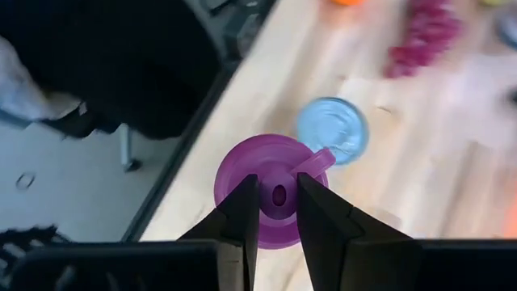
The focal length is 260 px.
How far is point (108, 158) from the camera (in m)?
1.221
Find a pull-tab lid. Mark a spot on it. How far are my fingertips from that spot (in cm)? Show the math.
Where the fingertips would meet: at (282, 187), depth ≈ 10.9 cm
Pull-tab lid: at (333, 126), depth ≈ 31.6 cm
Forward = object depth - fingertip depth = 31.6 - 10.9 = 20.7 cm
Right of the fingertips ≈ 8.1 cm
Down from the fingertips ≈ -3.8 cm
Total distance = √(forward² + right² + down²) = √(20.7² + 8.1² + (-3.8)²) = 22.6 cm
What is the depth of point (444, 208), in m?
0.320
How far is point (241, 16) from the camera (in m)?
0.327
